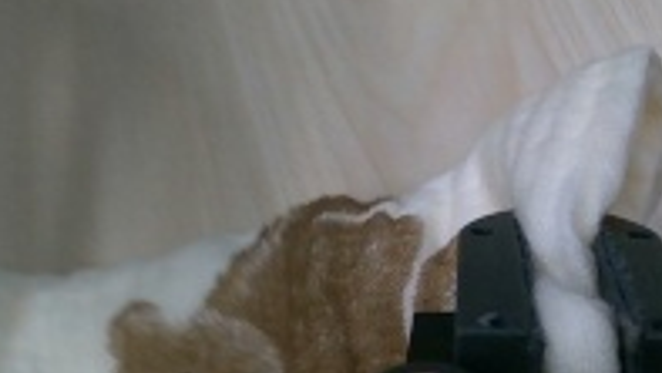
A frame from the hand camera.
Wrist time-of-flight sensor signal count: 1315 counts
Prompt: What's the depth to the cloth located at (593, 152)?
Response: approximately 0.092 m

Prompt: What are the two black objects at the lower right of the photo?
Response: They are the jaws of a gripper.

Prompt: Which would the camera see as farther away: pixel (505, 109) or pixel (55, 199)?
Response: pixel (55, 199)

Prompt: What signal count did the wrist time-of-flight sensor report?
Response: The wrist time-of-flight sensor reported 1315 counts.

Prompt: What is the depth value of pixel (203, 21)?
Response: approximately 0.188 m

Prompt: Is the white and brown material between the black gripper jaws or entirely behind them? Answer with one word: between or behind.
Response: Between

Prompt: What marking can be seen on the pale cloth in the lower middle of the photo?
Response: It has a large, irregular brown patch on it.

